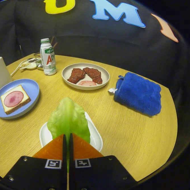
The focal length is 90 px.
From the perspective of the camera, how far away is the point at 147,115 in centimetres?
30.3

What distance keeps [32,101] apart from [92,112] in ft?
0.609

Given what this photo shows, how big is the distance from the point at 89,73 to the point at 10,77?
384mm

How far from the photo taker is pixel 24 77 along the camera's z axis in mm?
372

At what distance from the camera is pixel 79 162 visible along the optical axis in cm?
6.0

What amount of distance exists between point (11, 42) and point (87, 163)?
1.215m

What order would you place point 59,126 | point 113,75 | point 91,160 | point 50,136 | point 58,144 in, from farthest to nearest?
point 113,75
point 50,136
point 59,126
point 58,144
point 91,160

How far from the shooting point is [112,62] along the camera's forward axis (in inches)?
24.38

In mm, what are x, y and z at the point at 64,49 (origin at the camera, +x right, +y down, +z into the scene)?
(-214, -419, 621)

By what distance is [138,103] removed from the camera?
0.290 metres

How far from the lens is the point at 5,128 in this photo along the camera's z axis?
15.8 centimetres

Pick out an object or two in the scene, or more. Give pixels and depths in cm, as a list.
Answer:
- bottle (48,57): 32.9 cm
- beige plate (103,73): 42.6 cm
- white tray (95,135): 20.7 cm
- blue plate (26,88): 29.2 cm
- blue towel (138,93): 29.5 cm
- wooden table (129,129): 25.3 cm

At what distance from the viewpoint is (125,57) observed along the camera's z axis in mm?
563

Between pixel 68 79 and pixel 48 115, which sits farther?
pixel 68 79

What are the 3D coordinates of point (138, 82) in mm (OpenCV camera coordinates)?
(168, -52, 321)

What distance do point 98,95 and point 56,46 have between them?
1.993ft

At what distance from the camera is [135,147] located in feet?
0.686

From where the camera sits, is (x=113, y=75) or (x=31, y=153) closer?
(x=31, y=153)
